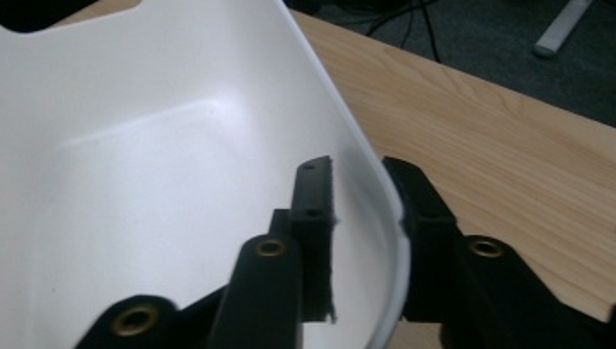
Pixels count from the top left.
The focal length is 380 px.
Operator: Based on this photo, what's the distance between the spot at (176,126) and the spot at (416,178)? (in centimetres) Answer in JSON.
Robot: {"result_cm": 23.1}
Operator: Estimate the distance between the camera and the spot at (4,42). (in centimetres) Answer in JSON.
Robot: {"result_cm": 23.3}
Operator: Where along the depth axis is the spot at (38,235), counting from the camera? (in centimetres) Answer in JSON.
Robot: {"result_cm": 23.7}
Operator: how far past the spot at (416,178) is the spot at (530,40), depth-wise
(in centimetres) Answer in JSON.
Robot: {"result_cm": 120.4}
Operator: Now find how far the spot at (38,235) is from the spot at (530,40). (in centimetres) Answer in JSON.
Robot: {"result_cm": 151.9}
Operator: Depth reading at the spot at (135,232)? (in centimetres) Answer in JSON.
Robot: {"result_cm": 23.8}
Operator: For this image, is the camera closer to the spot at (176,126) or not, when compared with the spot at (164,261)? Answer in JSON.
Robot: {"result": false}
